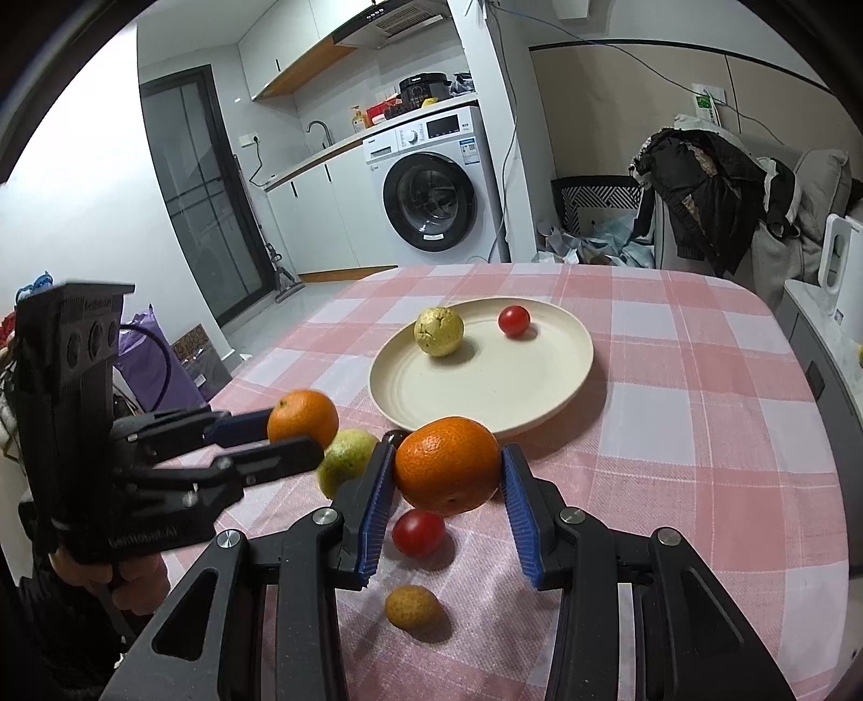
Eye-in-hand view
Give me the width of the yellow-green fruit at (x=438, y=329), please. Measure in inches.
Approx. 1.8 in.
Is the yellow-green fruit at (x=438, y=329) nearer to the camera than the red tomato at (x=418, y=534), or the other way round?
The red tomato.
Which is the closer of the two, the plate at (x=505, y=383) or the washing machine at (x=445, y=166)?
The plate.
